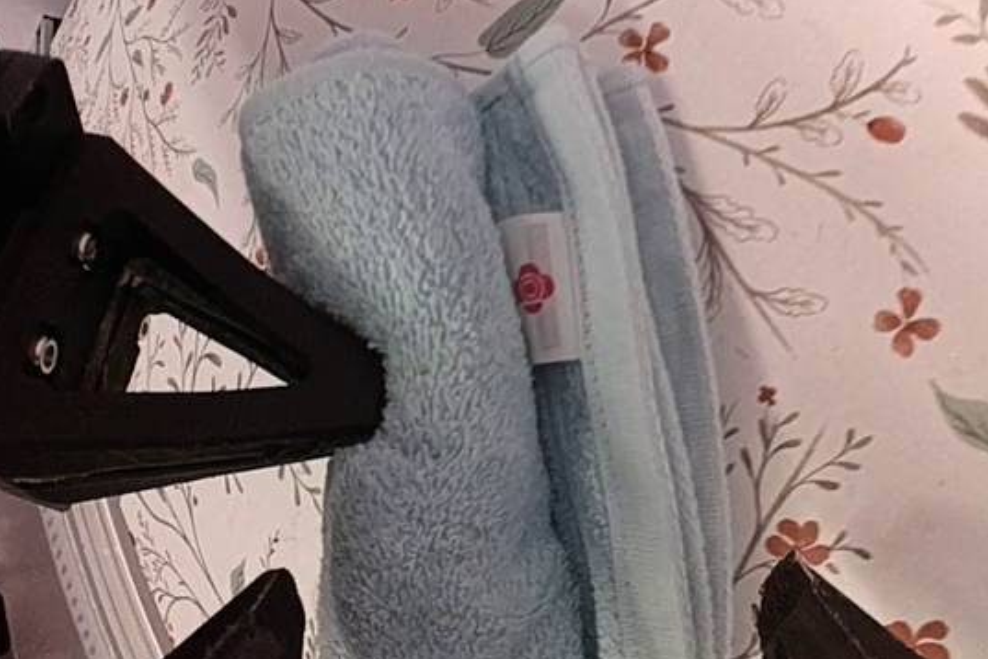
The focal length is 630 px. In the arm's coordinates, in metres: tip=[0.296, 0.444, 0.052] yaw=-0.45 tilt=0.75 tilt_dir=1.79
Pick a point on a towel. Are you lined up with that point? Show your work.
Towel: at (628, 442)
Spot straight below the gripper: (593, 562)
Gap right in the picture ~ 0.007 m
Gap up in the picture ~ 0.024 m
Picture right, in the arm's axes = (cos(yaw), sin(yaw)) = (cos(-0.45), sin(-0.45)) = (0.900, -0.435)
Picture up, in the arm's axes = (-sin(yaw), cos(yaw)) = (0.435, 0.900)
Move = gap right * picture right + gap up * picture up = 0.007 * (0.900, -0.435) + 0.024 * (0.435, 0.900) = (0.017, 0.019) m
Goal = tip + move = (0.296, 0.444) + (0.017, 0.019) = (0.313, 0.463) m
Length of the move = sqrt(0.017**2 + 0.019**2) = 0.025 m
Lined up (within 0.02 m)? 0.025 >= 0.02, so no
